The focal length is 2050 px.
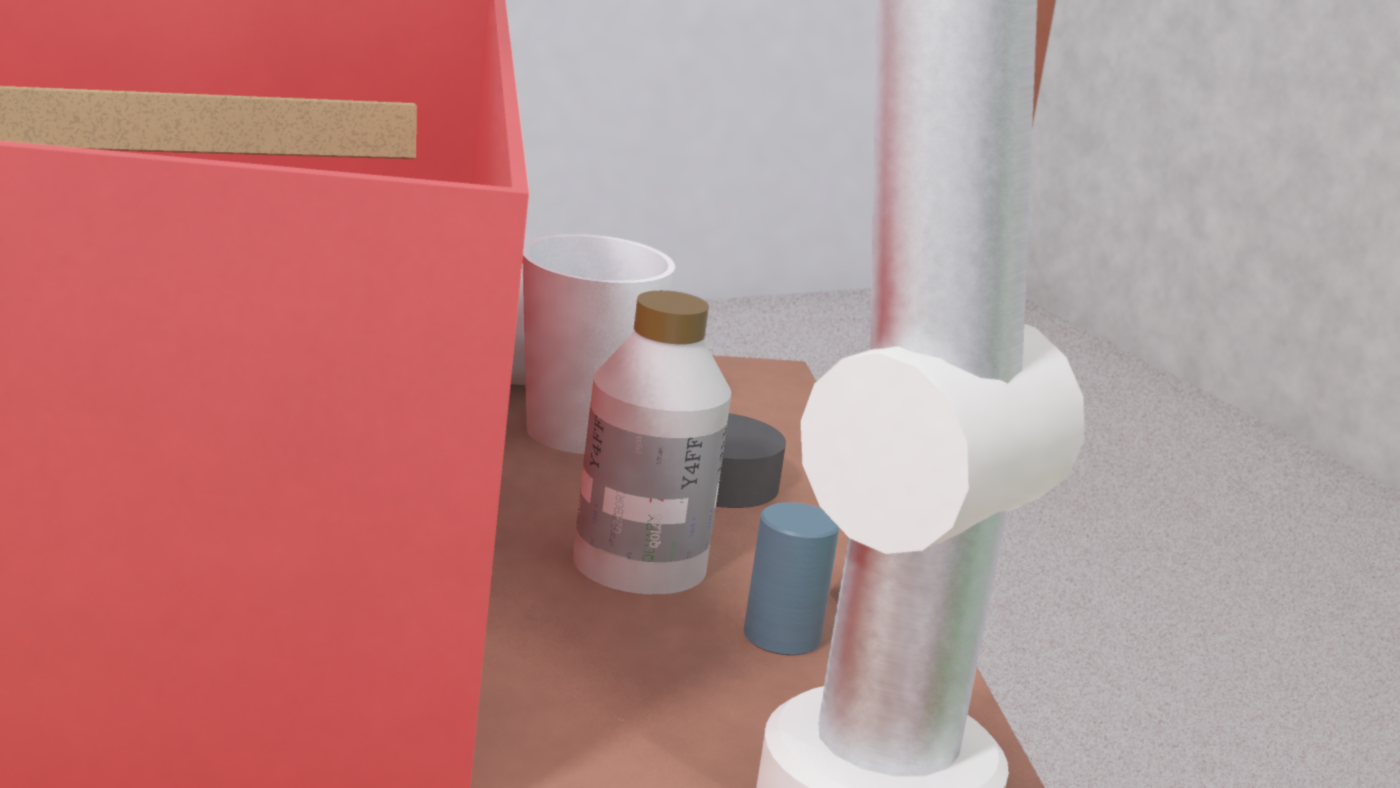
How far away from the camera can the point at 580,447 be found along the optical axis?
0.995 meters

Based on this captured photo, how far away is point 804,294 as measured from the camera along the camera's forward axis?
407.2 cm

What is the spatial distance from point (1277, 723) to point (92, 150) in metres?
2.288

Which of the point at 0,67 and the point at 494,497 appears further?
the point at 0,67

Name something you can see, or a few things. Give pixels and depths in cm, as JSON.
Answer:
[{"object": "cup", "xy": [578, 323], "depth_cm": 96.5}]

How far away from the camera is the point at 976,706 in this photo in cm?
80.8

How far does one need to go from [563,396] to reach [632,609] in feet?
0.542

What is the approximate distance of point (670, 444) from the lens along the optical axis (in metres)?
0.840

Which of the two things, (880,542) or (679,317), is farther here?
(679,317)

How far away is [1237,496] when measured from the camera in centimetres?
335.0

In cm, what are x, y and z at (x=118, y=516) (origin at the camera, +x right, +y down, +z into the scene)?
(-17.8, 3.8, 63.0)

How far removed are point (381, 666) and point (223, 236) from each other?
0.150m

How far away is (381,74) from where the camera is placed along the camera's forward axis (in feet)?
3.231

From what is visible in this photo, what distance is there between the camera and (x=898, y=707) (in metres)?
0.674

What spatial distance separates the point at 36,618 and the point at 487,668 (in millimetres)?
197

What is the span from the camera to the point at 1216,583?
3.015m

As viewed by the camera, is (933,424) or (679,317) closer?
(933,424)

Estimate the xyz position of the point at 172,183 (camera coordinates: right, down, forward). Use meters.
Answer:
(-0.152, -0.061, 0.594)
